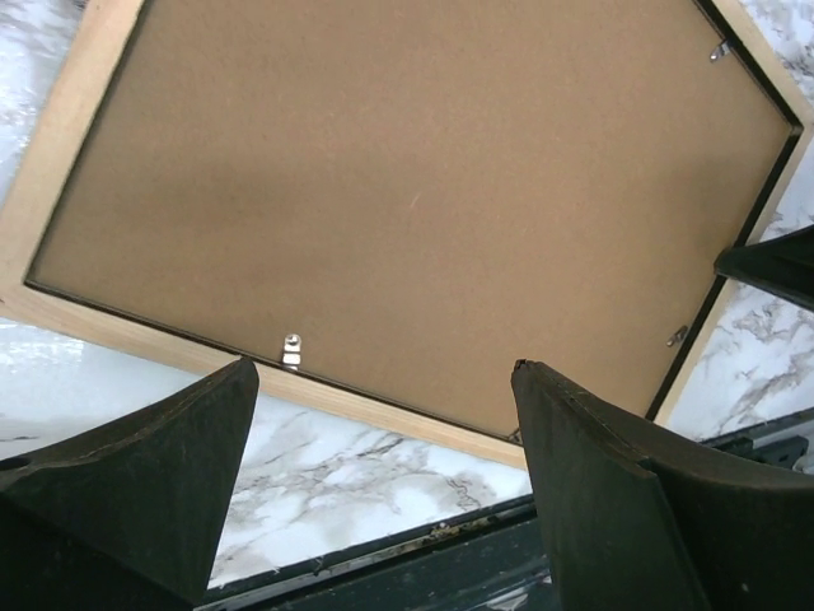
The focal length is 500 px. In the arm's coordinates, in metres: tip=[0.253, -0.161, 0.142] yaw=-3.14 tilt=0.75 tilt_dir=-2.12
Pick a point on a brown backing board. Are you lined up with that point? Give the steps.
Brown backing board: at (379, 181)
Where the gripper would land if it went straight down: (292, 293)
Error right in the picture ≈ 0.048 m
Error up in the picture ≈ 0.056 m
Picture right, in the arm's axes = (cos(yaw), sin(yaw)) = (cos(-3.14), sin(-3.14)) = (-1.000, -0.002)
Picture up, in the arm's axes = (-sin(yaw), cos(yaw)) = (0.002, -1.000)
Move = error right · picture right + error up · picture up = 0.048 · (-1.000, -0.002) + 0.056 · (0.002, -1.000) = (-0.048, -0.056) m
Target = tip + move = (0.253, -0.161) + (-0.048, -0.056) = (0.205, -0.217) m
Distance to move = √((-0.048)² + (-0.056)²) = 0.074 m
Lined up (within 0.02 m)? 0.074 ≥ 0.02, so no
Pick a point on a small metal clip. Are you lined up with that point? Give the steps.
Small metal clip: at (293, 346)
Where the gripper would land if it went straight down: (292, 293)
Error right in the picture ≈ -0.001 m
Error up in the picture ≈ -0.029 m
Picture right, in the arm's axes = (cos(yaw), sin(yaw)) = (cos(-3.14), sin(-3.14)) = (-1.000, -0.002)
Picture up, in the arm's axes = (-sin(yaw), cos(yaw)) = (0.002, -1.000)
Move = error right · picture right + error up · picture up = -0.001 · (-1.000, -0.002) + (-0.029) · (0.002, -1.000) = (0.001, 0.029) m
Target = tip + move = (0.253, -0.161) + (0.001, 0.029) = (0.254, -0.132) m
Distance to move = √(0.001² + 0.029²) = 0.029 m
Lined up (within 0.02 m)? 0.029 ≥ 0.02, so no
